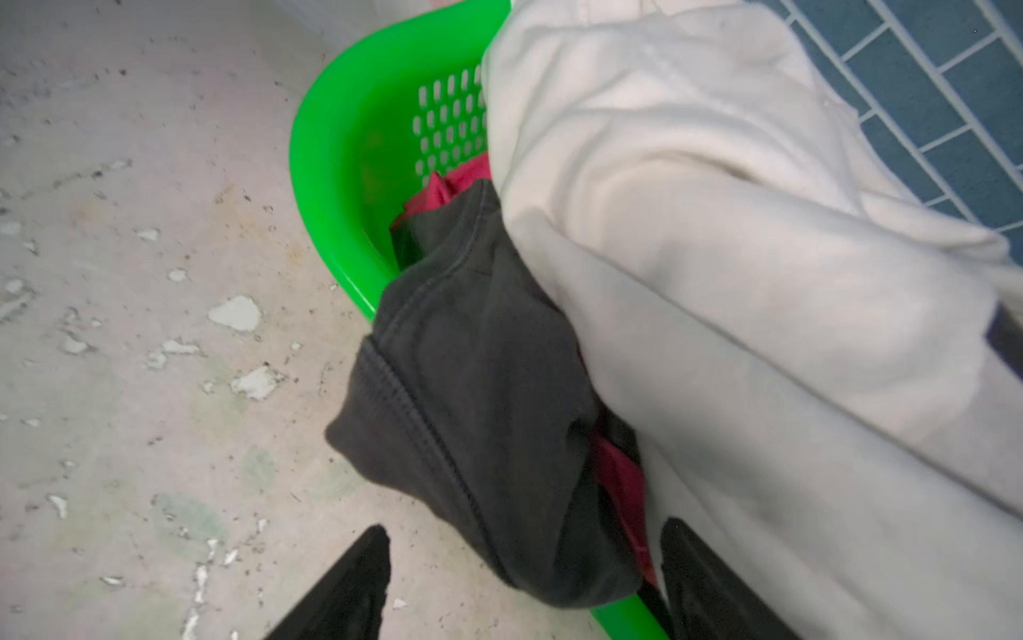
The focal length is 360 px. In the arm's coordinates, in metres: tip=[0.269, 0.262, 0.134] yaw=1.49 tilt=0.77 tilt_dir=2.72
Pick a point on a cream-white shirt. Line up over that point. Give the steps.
Cream-white shirt: pixel (720, 249)
Where the gripper would land: (449, 480)
Offset right in the image ≈ 0.049 m
Offset up in the image ≈ 0.071 m
Image right, in the arm's axes = (cos(yaw), sin(yaw)) = (cos(1.49), sin(1.49)) = (0.081, 0.997)
Image up, in the arm's axes = (-sin(yaw), cos(yaw)) = (-0.997, 0.081)
Move = offset right × image right + offset up × image up = 0.049 × (0.081, 0.997) + 0.071 × (-0.997, 0.081) = (-0.067, 0.055) m
Goal = tip + move = (0.269, 0.262) + (-0.067, 0.055) = (0.202, 0.317) m
Distance to move = √((-0.067)² + 0.055²) = 0.087 m
Lined up before the move (within 0.02 m)? 0.087 ≥ 0.02, so no
